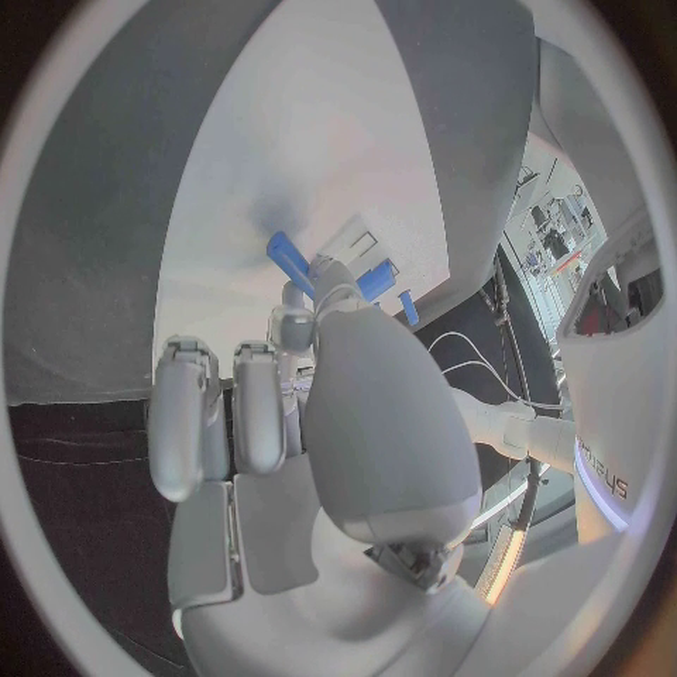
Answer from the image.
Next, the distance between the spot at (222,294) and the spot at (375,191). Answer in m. 0.134 m
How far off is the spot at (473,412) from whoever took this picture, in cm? 34.3 cm
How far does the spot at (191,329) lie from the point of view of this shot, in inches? 6.1 in
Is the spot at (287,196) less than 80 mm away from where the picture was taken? No
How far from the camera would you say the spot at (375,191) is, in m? 0.115 m
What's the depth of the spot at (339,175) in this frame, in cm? 9.7 cm
